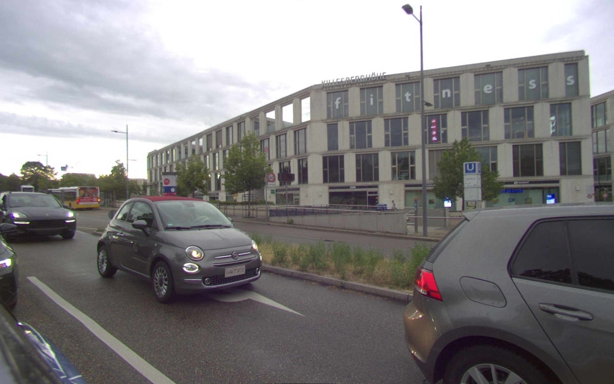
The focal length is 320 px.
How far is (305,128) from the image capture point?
41993mm

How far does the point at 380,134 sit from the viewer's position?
38263 mm

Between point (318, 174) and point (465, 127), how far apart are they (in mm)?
17565

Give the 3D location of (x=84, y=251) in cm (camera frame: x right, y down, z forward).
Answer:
(-618, 166, 906)

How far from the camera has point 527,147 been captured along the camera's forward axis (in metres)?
34.0

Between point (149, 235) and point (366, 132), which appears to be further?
point (366, 132)

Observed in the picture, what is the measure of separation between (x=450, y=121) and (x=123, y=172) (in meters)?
43.0

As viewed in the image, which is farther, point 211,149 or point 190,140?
point 190,140

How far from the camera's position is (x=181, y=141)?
248ft

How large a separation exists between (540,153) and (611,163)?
27.9 m

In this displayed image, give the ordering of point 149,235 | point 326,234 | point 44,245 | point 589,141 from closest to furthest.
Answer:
point 149,235, point 44,245, point 326,234, point 589,141

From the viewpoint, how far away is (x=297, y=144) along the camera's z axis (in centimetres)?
4342

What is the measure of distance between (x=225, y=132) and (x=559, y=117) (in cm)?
4890

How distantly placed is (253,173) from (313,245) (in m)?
14.0

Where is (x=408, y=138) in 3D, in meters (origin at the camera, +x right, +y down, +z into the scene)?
(12.46, -6.01, 37.57)

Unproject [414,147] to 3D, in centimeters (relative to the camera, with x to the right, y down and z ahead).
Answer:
(1298, -489, 3701)

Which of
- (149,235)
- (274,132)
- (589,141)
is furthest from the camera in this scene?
(274,132)

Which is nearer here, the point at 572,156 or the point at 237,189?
the point at 237,189

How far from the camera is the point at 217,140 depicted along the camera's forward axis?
6166cm

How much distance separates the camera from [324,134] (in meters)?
40.4

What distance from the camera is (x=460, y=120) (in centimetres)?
3570

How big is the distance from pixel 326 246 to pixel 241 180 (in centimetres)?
1477

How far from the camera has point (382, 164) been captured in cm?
3809
